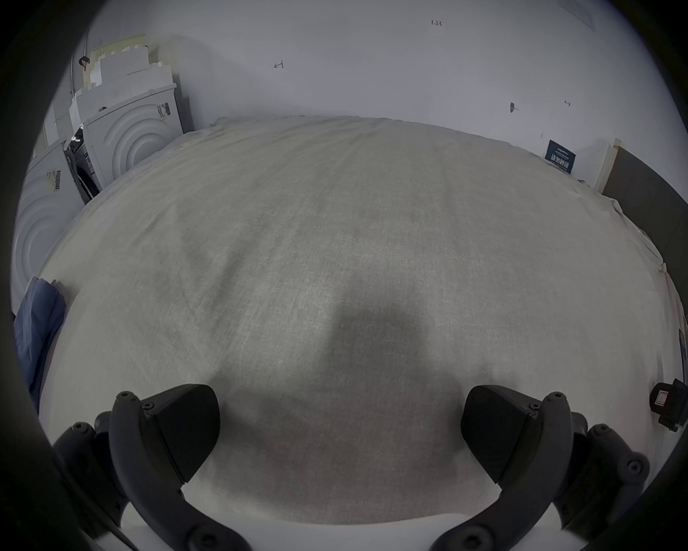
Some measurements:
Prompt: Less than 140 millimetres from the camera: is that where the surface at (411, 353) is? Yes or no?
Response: yes

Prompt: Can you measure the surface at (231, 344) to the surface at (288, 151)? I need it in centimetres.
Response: around 29.2 centimetres

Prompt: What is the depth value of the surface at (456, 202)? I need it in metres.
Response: around 0.187 metres

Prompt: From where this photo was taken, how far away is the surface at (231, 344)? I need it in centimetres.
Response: around 9.4 centimetres

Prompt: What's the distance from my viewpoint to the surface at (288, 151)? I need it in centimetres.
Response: around 28.5 centimetres

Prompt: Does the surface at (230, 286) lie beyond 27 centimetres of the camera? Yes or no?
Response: no

